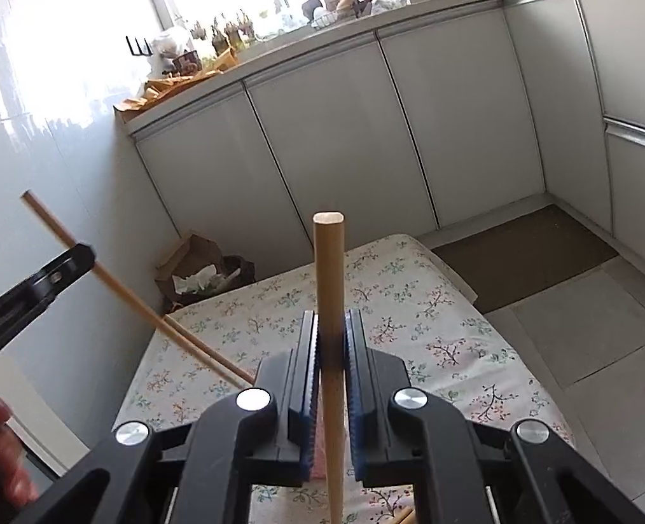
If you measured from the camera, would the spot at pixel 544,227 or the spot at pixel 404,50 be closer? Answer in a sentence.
Comparing the spot at pixel 544,227 with the spot at pixel 404,50, the nearer to the camera is the spot at pixel 404,50.
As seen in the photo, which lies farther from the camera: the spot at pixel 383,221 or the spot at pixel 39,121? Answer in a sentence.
As for the spot at pixel 383,221 and the spot at pixel 39,121, the farther away is the spot at pixel 383,221.
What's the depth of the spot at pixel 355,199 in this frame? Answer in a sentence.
From the viewpoint of this photo, the spot at pixel 355,199 is 118.1 cm away.
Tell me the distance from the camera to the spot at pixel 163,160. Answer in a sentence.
Seen from the camera, the spot at pixel 163,160 lies at a depth of 112.6 cm.
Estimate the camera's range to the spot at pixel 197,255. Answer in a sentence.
The spot at pixel 197,255 lies at roughly 109.6 cm from the camera.
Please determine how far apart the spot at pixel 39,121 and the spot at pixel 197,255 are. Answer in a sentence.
The straight-line distance between the spot at pixel 39,121 and the spot at pixel 197,255 is 58.3 cm.
